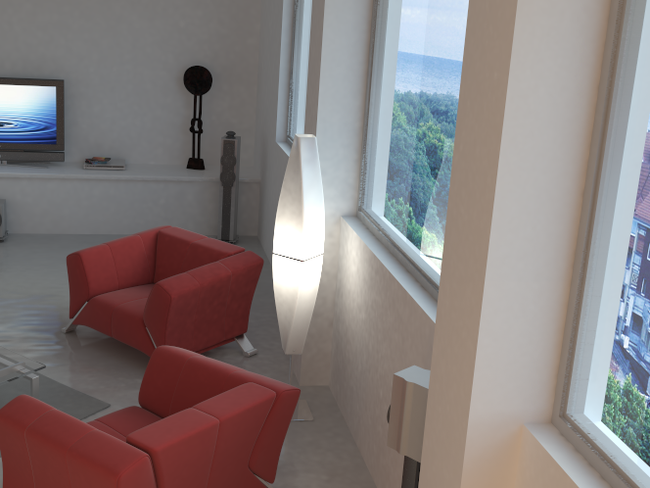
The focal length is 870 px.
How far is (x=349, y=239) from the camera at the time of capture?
17.8 feet

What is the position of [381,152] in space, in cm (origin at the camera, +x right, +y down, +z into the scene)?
(34, -55, 522)

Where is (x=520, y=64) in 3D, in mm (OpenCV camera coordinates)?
(599, -552, 2676)

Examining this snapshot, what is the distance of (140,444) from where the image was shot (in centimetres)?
363

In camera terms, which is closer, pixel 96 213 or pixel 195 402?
pixel 195 402

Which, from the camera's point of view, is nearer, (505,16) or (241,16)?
(505,16)

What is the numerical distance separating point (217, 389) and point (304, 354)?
155 centimetres

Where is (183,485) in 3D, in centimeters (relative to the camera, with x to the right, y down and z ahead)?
(-63, 106, 386)

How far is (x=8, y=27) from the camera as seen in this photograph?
888 cm

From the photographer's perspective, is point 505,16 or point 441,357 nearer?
point 505,16

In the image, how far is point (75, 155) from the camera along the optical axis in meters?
9.40

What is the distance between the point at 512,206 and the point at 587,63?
50 cm

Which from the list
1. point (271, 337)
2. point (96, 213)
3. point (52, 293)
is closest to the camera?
point (271, 337)

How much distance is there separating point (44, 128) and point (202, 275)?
13.2 feet

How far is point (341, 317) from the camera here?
5.65 meters

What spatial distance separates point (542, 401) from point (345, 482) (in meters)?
2.06

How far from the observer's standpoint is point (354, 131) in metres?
5.53

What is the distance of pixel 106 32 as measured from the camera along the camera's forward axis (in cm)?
909

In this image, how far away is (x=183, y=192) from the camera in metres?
9.16

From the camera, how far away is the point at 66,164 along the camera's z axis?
929 cm

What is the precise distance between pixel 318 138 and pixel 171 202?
4011mm

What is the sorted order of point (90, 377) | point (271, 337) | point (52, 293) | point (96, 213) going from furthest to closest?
point (96, 213), point (52, 293), point (271, 337), point (90, 377)

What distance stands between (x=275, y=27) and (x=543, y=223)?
5.99m
